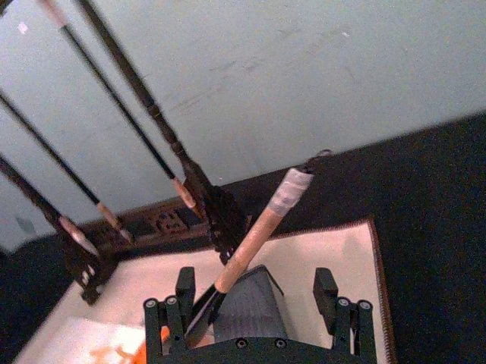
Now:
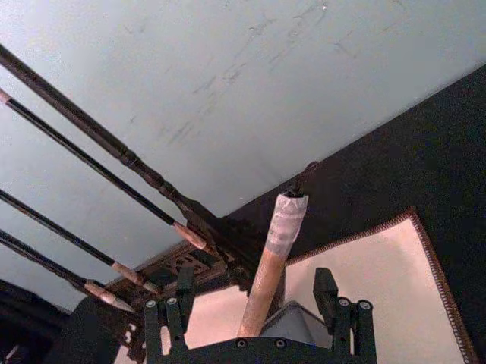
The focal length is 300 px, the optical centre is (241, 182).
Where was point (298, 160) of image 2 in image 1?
[283, 157]
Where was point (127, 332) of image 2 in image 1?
[85, 273]
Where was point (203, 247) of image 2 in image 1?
[192, 206]
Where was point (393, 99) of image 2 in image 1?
[376, 127]
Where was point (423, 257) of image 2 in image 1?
[371, 256]
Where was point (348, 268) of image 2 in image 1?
[309, 252]
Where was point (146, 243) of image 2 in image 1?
[114, 198]
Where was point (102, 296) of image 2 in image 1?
[73, 233]
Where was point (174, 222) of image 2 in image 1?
[174, 177]
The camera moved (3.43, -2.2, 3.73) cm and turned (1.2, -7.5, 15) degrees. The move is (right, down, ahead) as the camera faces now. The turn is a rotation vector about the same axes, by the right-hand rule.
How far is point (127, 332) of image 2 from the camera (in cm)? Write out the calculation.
Match in image 1: (85, 273)
Lens distortion: small
Corrected for the turn = (85, 273) rotated by (-1.2, 7.5, -15) degrees = (158, 306)
Shift in x = 158 - 127 = 31 px
Pixels from centre = 158 - 241 = -83 px
Depth = (focal length × move right - pixels from centre × move ahead) / shift = (300 × 3.43 - (-83) × 3.73) / 31 = (1029 - (-309.59)) / 31 = 1338.59 / 31 = 43.2 cm
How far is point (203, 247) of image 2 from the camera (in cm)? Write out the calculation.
Match in image 1: (192, 206)
Lens distortion: small
Corrected for the turn = (192, 206) rotated by (-1.2, 7.5, -15) degrees = (240, 219)
Shift in x = 240 - 203 = 37 px
Pixels from centre = 240 - 241 = -1 px
Depth = (focal length × move right - pixels from centre × move ahead) / shift = (300 × 3.43 - (-1) × 3.73) / 37 = (1029 - (-3.73)) / 37 = 1032.73 / 37 = 27.9 cm
